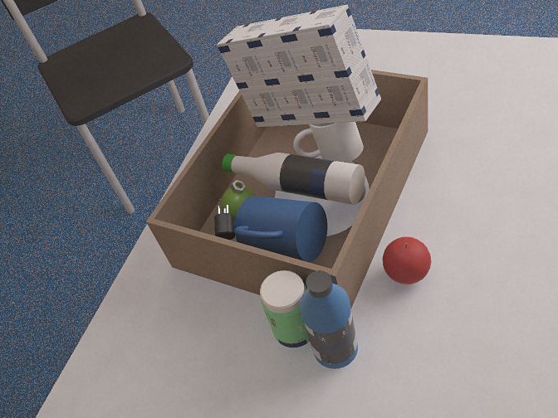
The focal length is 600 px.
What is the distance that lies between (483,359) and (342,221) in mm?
293

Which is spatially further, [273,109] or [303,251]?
[273,109]

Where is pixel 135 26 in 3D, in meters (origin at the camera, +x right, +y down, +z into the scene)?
(-0.503, -0.643, 2.133)

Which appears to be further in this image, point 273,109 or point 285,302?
point 273,109

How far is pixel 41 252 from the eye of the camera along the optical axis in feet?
7.090

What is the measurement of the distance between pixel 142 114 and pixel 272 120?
168.8 centimetres

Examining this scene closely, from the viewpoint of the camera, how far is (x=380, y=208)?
2.922 ft

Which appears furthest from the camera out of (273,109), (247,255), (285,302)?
(273,109)

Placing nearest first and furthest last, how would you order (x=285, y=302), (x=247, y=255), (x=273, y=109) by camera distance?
(x=285, y=302)
(x=247, y=255)
(x=273, y=109)

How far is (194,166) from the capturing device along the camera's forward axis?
0.954 metres

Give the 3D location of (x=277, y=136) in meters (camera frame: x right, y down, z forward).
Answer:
(-0.002, -0.135, 1.123)

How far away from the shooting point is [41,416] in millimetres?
853

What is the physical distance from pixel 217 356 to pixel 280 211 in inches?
8.83

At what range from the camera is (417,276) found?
83.9cm

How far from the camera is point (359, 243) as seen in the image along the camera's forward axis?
2.719 ft

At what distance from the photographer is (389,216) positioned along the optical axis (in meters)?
0.948

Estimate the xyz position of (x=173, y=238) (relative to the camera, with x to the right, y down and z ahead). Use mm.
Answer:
(-154, 43, 889)

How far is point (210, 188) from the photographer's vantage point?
1012 millimetres

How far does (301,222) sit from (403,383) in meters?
0.255

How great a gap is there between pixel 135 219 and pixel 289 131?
3.915 ft

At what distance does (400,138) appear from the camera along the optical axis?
2.965 feet

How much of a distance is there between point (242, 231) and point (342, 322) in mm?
205
